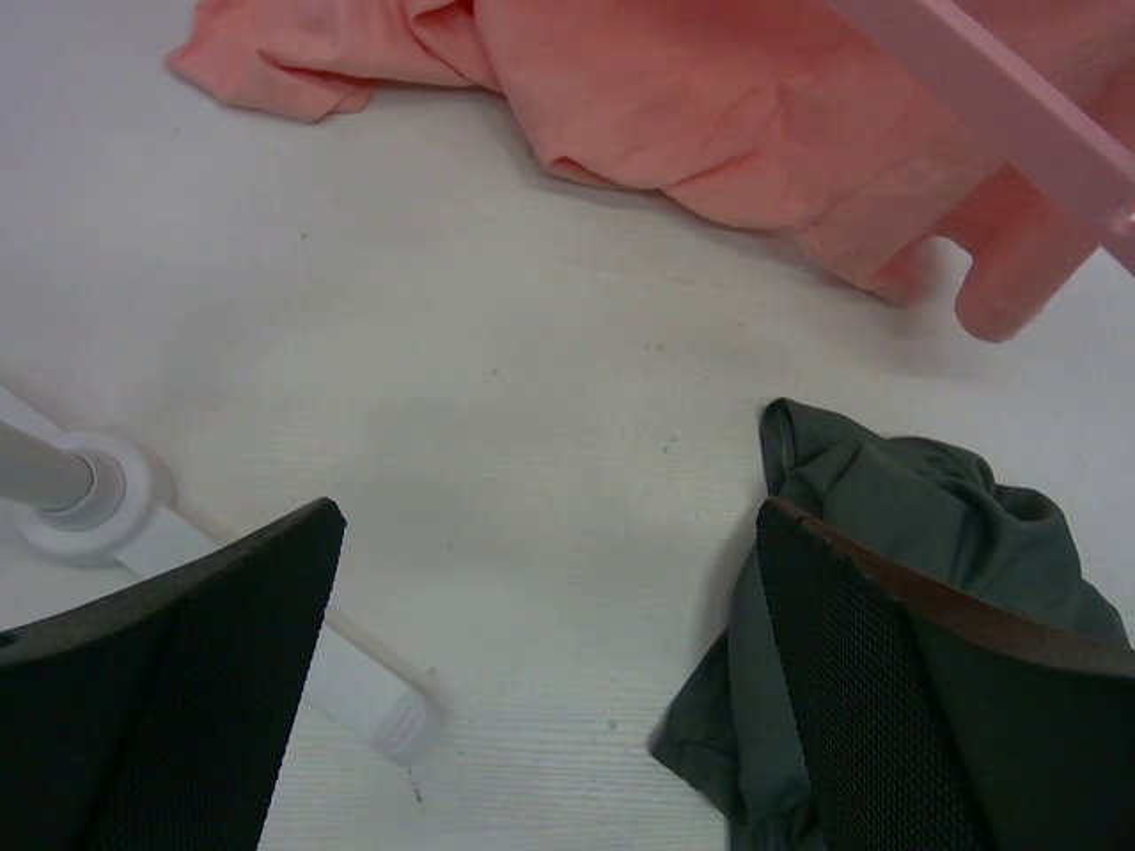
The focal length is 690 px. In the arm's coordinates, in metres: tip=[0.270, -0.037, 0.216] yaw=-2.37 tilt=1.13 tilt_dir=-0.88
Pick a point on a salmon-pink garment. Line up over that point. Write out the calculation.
Salmon-pink garment: at (754, 110)
Spot straight below the gripper: (481, 593)
Offset right in the picture ≈ 0.139 m
Offset up in the picture ≈ 0.264 m
Picture right, in the arm's axes = (cos(yaw), sin(yaw)) = (cos(-2.37), sin(-2.37)) = (-0.717, -0.697)
Picture up, in the arm's axes = (-sin(yaw), cos(yaw)) = (0.697, -0.717)
Move = offset right × picture right + offset up × picture up = 0.139 × (-0.717, -0.697) + 0.264 × (0.697, -0.717) = (0.084, -0.286) m
Goal = tip + move = (0.270, -0.037) + (0.084, -0.286) = (0.354, -0.323) m
Distance to move = √(0.084² + (-0.286)²) = 0.298 m
Lined up to begin with (within 0.02 m)? 0.298 ≥ 0.02, so no
